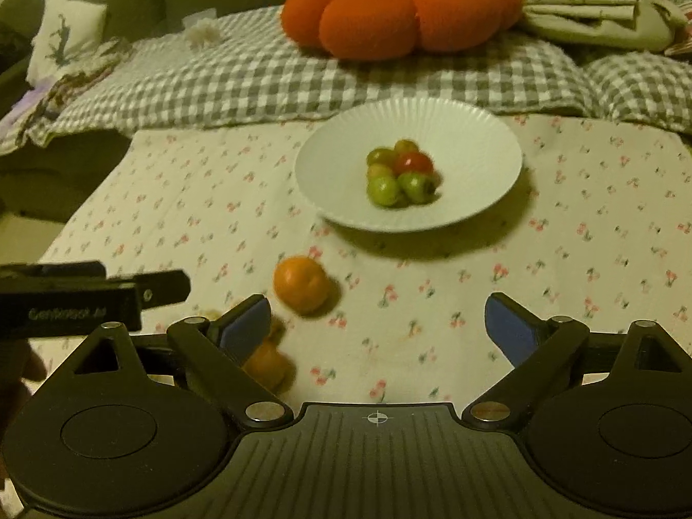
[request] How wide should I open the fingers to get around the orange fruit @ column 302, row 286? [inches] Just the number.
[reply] 1.7
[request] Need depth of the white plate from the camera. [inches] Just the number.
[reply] 14.5
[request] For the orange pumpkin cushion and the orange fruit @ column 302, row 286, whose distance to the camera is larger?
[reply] orange pumpkin cushion
